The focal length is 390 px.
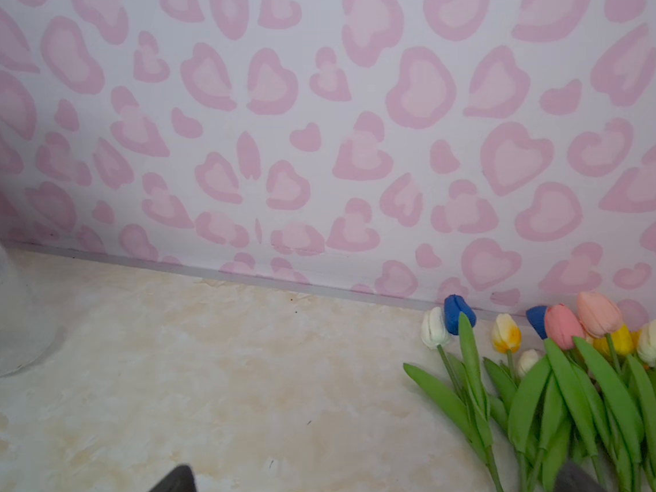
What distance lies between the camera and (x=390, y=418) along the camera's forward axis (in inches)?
14.53

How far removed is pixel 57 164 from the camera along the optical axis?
22.07 inches

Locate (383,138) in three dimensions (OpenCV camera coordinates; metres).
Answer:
(0.064, -0.109, 0.425)

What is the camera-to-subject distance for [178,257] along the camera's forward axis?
0.596 metres

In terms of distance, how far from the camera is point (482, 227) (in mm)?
445

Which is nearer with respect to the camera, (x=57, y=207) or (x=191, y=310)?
(x=191, y=310)

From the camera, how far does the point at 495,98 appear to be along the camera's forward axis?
374 mm

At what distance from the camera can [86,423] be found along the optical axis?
38.6 cm

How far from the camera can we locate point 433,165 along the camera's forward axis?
425 millimetres

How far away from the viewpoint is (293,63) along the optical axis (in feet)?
1.355

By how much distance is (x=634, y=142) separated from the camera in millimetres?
355

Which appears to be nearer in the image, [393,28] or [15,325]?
[393,28]

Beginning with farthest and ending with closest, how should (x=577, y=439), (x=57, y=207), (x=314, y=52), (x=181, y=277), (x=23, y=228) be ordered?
(x=23, y=228)
(x=57, y=207)
(x=181, y=277)
(x=314, y=52)
(x=577, y=439)

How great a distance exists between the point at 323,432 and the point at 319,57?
0.346m

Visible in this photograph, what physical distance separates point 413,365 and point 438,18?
0.317 meters

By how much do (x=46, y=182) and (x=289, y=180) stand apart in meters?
0.351

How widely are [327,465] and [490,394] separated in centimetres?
18.3

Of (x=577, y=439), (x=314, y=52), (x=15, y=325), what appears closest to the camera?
(x=577, y=439)

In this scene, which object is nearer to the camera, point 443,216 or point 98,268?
point 443,216

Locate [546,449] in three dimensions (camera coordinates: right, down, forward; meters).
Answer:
(0.191, 0.166, 0.309)

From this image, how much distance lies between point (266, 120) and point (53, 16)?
240mm

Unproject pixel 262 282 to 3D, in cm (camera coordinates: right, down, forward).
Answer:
(-8.8, 4.8, 55.4)

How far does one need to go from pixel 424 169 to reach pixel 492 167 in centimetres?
7.4
